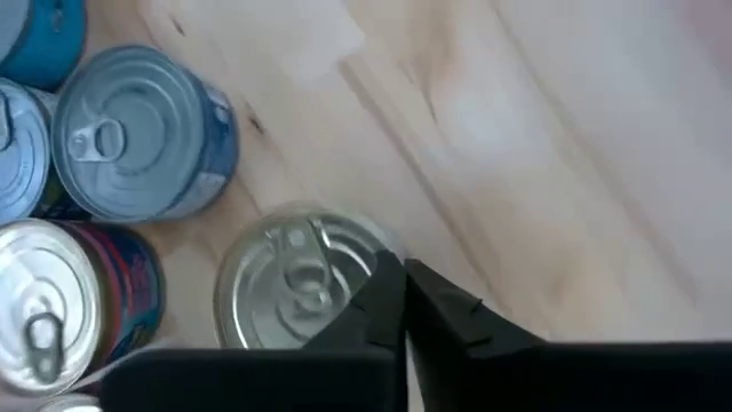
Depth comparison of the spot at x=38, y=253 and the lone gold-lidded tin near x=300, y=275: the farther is the spot at x=38, y=253.
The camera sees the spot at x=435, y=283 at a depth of eighty-six millimetres.
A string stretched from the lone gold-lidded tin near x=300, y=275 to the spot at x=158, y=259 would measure one hundred ten millimetres.
